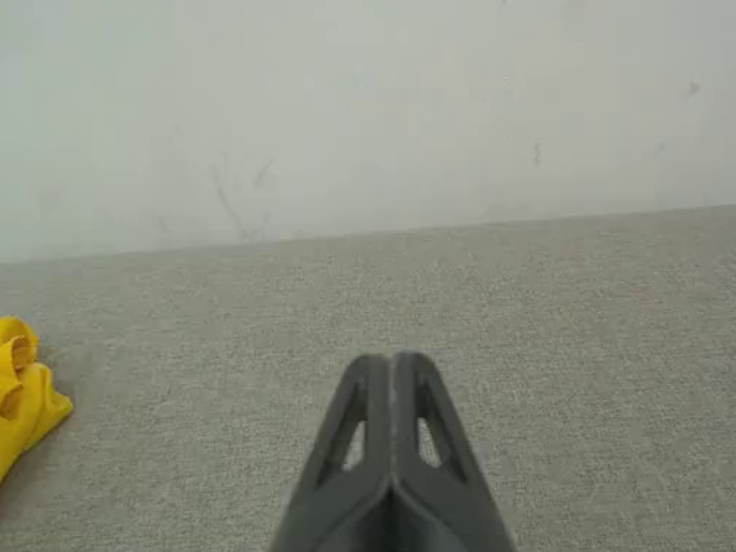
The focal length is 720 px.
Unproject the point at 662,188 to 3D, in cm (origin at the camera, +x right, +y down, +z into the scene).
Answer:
(25.8, -7.6, 61.1)

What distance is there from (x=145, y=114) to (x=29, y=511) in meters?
0.364

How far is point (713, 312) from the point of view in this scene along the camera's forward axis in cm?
35.2

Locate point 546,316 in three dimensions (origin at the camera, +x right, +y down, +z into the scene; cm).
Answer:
(9.2, 2.1, 36.3)

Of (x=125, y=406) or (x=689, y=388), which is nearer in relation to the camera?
(x=689, y=388)

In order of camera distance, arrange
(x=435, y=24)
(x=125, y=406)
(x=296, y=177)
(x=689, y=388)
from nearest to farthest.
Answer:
(x=689, y=388)
(x=125, y=406)
(x=435, y=24)
(x=296, y=177)

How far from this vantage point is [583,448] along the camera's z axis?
281 mm

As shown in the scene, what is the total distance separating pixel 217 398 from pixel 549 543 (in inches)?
6.34

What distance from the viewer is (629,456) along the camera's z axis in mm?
275

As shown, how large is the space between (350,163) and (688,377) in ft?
1.168

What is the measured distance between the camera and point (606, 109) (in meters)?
0.571

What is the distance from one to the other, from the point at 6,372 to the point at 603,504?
259mm

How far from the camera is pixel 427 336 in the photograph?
0.357 m

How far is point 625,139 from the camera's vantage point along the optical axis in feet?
1.922

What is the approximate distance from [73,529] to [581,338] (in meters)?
0.234

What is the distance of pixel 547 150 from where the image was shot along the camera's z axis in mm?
592

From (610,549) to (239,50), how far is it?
44.2 cm

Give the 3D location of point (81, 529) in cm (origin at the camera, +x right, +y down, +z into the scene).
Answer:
(-10.8, 9.6, 27.9)

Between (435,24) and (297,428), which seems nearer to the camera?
(297,428)

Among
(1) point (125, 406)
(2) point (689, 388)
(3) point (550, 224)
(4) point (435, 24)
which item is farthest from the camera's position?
(4) point (435, 24)

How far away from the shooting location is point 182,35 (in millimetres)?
543

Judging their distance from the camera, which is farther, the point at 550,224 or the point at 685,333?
the point at 550,224

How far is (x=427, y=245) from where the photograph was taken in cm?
45.2
